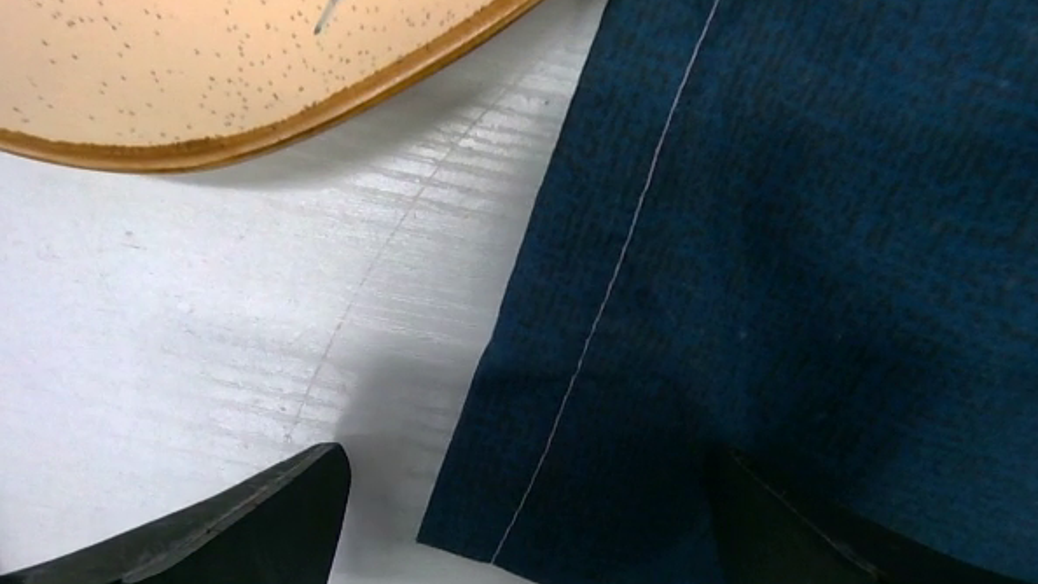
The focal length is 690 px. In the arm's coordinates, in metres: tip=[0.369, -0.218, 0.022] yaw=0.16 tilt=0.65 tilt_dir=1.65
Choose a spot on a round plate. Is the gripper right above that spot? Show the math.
Round plate: pixel (152, 62)
Going straight down, the gripper lands at: (527, 461)
Offset right in the image ~ -0.064 m
Offset up in the image ~ 0.078 m
Image right, in the arm's axes = (cos(yaw), sin(yaw)) = (cos(0.16), sin(0.16)) = (0.987, 0.159)
Image up, in the arm's axes = (-sin(yaw), cos(yaw)) = (-0.159, 0.987)
Move = offset right * image right + offset up * image up = -0.064 * (0.987, 0.159) + 0.078 * (-0.159, 0.987) = (-0.076, 0.067) m
Target = tip + move = (0.369, -0.218) + (-0.076, 0.067) = (0.293, -0.151) m
Length of the move = sqrt((-0.076)**2 + 0.067**2) = 0.101 m
Lined up (within 0.02 m)? 0.101 >= 0.02, so no
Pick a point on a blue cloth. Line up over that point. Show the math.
Blue cloth: pixel (822, 245)
Going straight down, the gripper lands at: (527, 461)
Offset right in the image ~ 0.057 m
Offset up in the image ~ 0.046 m
Image right, in the arm's axes = (cos(yaw), sin(yaw)) = (cos(0.16), sin(0.16)) = (0.987, 0.159)
Image up, in the arm's axes = (-sin(yaw), cos(yaw)) = (-0.159, 0.987)
Move = offset right * image right + offset up * image up = 0.057 * (0.987, 0.159) + 0.046 * (-0.159, 0.987) = (0.049, 0.054) m
Target = tip + move = (0.369, -0.218) + (0.049, 0.054) = (0.418, -0.164) m
Length of the move = sqrt(0.049**2 + 0.054**2) = 0.073 m
Lined up before the move (within 0.02 m)? 0.073 >= 0.02, so no
